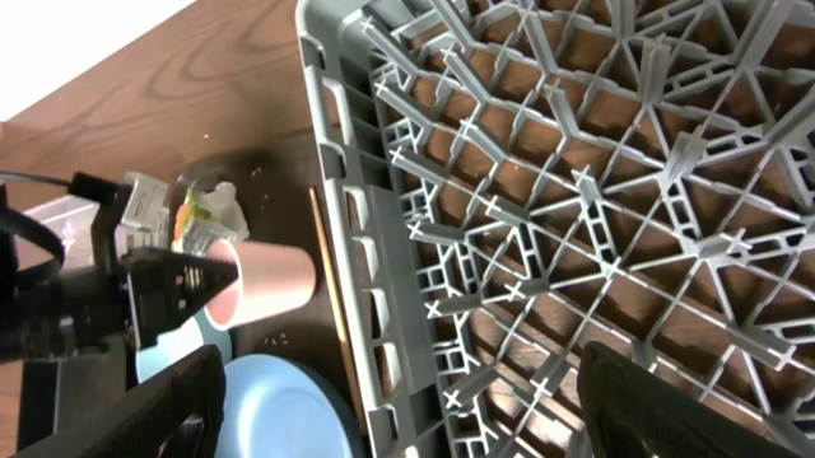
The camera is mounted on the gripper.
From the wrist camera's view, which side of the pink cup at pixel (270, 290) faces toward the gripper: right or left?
Right
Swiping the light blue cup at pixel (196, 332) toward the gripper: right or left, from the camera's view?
Right
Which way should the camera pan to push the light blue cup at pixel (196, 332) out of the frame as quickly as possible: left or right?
Right
